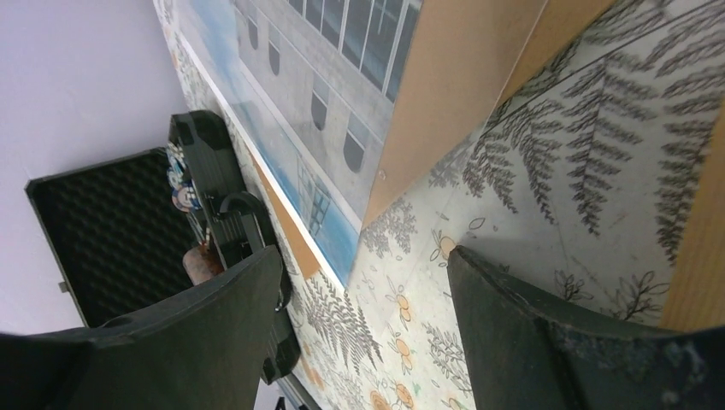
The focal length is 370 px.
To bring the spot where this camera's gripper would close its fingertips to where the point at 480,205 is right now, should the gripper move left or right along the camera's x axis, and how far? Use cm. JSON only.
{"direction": "right", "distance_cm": 4.2}

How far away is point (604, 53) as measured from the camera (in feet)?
0.275

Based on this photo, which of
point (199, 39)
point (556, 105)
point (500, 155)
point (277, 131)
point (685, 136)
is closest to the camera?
point (685, 136)

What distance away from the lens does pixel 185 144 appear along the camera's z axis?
1.293ft

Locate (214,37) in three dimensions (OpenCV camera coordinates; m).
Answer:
(-0.138, -0.156, 0.333)

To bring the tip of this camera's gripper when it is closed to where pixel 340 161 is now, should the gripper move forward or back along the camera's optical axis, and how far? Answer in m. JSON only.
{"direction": "forward", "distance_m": 0.051}

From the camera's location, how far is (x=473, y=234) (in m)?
0.139

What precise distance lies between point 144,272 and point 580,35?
66.6 cm

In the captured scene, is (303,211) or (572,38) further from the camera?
(303,211)

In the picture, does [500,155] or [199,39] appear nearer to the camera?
[500,155]

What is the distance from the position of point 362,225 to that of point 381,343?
0.304 ft

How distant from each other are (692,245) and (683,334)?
5.4 centimetres

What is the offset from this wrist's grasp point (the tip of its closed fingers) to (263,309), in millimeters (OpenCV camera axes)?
(-34, 16, -23)

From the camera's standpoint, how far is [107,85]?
60.7 centimetres

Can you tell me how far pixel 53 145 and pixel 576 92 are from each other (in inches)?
28.86

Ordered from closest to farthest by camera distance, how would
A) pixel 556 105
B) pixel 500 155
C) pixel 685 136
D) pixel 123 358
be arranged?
1. pixel 123 358
2. pixel 685 136
3. pixel 556 105
4. pixel 500 155

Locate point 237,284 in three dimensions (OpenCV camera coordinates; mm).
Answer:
(-35, 21, 102)

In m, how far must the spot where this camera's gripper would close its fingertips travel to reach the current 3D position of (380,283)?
0.072

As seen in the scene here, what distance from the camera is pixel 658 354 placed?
0.145ft

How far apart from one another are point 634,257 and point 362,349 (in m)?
0.219

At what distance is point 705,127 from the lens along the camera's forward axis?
0.240ft

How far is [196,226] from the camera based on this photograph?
0.551 metres

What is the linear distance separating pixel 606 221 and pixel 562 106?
0.032 meters

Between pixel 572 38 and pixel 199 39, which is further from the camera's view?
pixel 199 39

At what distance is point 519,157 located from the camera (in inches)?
4.40

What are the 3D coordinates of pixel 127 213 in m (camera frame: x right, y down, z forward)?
(-0.375, 0.006, 0.578)

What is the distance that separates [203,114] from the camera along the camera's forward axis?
1.345ft
